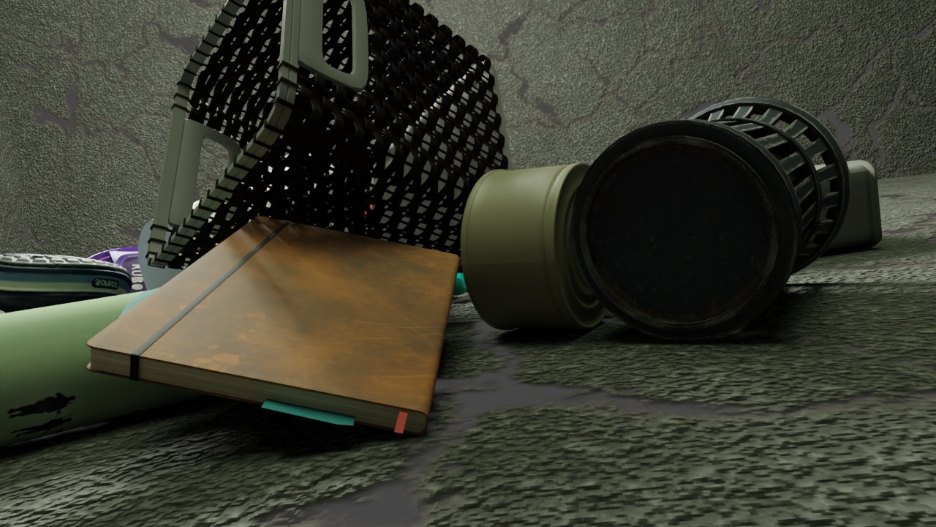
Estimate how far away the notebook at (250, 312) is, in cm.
41.1
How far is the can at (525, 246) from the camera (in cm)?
51.7
